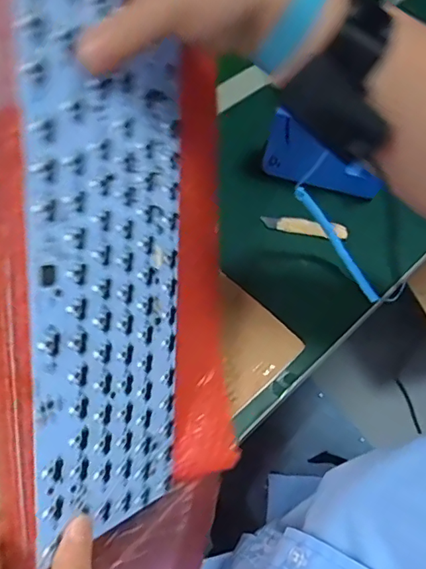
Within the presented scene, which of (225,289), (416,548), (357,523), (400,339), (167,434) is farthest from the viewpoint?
(400,339)

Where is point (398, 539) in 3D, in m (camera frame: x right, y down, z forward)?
(0.090, 0.124, 0.245)

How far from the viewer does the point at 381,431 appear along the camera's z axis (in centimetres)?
128.1

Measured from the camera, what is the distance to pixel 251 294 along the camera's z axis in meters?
0.494

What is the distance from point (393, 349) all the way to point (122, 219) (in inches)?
45.16

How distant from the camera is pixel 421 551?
0.235 m

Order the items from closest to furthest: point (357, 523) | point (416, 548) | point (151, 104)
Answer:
1. point (416, 548)
2. point (357, 523)
3. point (151, 104)

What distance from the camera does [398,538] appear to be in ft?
0.805

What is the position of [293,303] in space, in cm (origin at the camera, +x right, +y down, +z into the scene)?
(7.5, 1.9, 49.4)

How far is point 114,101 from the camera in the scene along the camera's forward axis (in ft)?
0.934

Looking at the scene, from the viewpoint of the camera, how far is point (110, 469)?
1.009 ft

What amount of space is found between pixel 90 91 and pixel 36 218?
0.074m

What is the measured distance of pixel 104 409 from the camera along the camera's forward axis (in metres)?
0.297

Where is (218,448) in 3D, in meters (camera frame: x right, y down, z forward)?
(0.004, 0.129, 0.394)

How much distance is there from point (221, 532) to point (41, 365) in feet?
2.552

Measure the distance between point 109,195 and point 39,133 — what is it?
2.12 inches

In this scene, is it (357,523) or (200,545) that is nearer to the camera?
(357,523)

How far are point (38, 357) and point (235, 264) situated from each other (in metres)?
0.274

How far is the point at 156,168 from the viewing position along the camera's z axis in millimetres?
322

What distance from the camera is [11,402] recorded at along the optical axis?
0.865ft

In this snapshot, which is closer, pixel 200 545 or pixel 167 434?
pixel 167 434

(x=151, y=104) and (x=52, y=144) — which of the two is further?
(x=151, y=104)

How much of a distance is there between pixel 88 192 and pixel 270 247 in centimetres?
28.8
